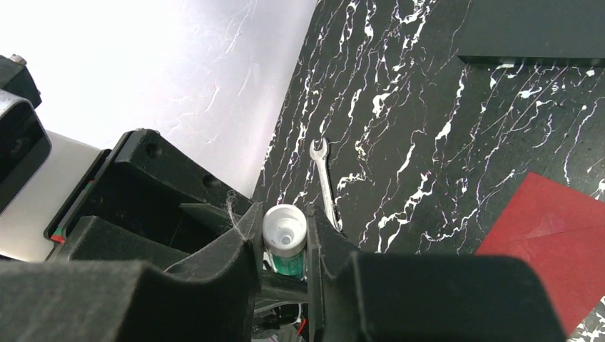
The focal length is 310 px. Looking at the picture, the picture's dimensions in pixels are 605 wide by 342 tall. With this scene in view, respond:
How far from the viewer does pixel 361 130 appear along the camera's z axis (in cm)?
53.2

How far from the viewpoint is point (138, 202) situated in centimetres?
15.5

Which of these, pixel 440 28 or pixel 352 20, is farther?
pixel 352 20

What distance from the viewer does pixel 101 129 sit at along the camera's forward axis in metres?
0.556

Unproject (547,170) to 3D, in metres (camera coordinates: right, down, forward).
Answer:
(0.268, -0.004, 0.335)

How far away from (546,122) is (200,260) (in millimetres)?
403

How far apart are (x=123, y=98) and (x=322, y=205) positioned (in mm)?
413

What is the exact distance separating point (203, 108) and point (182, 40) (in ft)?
0.449

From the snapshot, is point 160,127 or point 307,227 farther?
point 160,127

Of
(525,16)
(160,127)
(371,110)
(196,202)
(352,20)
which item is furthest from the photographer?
(160,127)

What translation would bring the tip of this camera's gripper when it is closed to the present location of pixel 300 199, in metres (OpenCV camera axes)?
(0.003, 0.033, 0.481)

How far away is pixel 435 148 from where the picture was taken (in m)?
0.432

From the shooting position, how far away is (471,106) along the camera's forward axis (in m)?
0.401

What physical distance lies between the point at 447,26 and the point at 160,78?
0.498m

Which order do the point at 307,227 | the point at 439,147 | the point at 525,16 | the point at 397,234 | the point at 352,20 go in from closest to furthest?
1. the point at 307,227
2. the point at 525,16
3. the point at 439,147
4. the point at 397,234
5. the point at 352,20

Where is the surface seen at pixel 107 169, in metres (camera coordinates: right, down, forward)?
(-0.091, -0.002, 0.143)

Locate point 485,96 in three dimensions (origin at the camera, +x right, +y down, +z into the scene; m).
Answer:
(0.232, -0.099, 0.390)

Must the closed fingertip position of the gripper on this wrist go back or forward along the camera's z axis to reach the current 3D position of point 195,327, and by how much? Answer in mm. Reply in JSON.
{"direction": "back", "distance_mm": 94}

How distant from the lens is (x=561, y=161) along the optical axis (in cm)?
32.7

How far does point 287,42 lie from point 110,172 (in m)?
0.637

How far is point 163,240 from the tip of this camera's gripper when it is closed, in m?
0.071

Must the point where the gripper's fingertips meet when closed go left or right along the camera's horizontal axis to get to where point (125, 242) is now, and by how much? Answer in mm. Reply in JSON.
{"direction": "left", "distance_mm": 69}

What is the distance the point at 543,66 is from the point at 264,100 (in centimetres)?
53.0

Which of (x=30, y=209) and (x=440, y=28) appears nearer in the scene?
(x=30, y=209)

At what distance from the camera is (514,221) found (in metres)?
0.350

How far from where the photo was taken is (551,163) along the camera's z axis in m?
0.334

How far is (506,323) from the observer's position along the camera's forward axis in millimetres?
29
